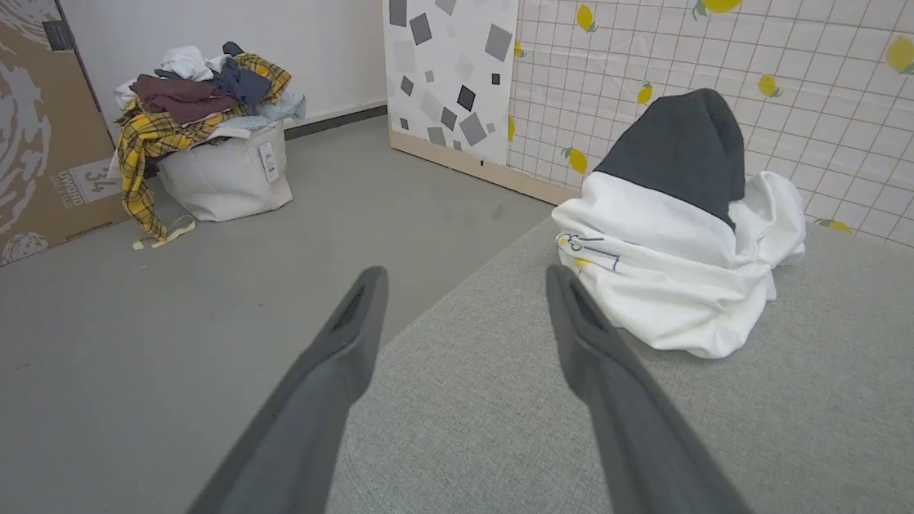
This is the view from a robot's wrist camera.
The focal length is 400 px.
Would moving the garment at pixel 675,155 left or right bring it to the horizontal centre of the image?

left

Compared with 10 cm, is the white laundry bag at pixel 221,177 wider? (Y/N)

Y

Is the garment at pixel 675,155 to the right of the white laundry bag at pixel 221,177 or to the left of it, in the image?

right

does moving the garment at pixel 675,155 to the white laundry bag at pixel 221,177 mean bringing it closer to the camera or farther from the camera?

farther

